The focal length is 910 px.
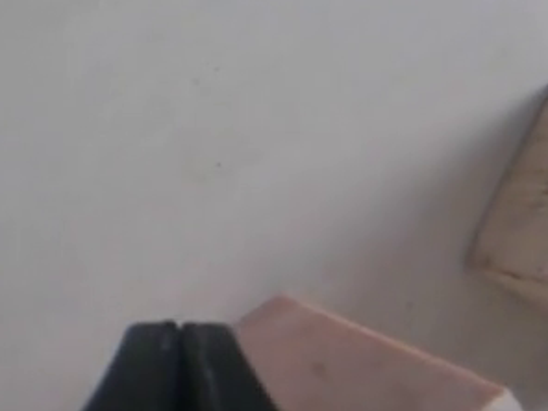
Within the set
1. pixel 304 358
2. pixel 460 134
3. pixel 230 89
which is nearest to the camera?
pixel 304 358

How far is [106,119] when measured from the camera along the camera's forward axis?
176mm

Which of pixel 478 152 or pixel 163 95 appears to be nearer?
pixel 163 95

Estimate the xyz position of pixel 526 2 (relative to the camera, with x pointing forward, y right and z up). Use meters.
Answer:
(0.210, 0.056, 0.046)

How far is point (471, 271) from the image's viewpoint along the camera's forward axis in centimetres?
20.9

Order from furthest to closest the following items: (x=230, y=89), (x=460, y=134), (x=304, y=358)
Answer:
(x=460, y=134) → (x=230, y=89) → (x=304, y=358)

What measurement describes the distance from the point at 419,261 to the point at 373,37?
0.050 m

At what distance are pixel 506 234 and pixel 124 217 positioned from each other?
81 millimetres

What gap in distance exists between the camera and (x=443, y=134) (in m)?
0.205

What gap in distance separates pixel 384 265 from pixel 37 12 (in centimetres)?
9.1

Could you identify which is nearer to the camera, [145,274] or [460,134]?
[145,274]

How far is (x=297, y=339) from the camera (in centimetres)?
17.2

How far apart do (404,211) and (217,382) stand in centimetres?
11.0

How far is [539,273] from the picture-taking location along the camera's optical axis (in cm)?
18.5

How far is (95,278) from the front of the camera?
0.178 m

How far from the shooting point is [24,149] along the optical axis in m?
0.171

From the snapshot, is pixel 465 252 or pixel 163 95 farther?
pixel 465 252

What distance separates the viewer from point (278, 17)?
189 mm

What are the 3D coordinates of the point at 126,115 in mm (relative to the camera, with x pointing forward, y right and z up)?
(178, -29, 18)

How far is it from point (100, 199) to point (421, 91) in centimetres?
7.4

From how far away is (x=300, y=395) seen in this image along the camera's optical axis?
15.5 cm

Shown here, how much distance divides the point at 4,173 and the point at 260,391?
9.0 centimetres

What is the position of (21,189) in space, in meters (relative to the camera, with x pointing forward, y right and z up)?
(0.171, -0.048, 0.003)
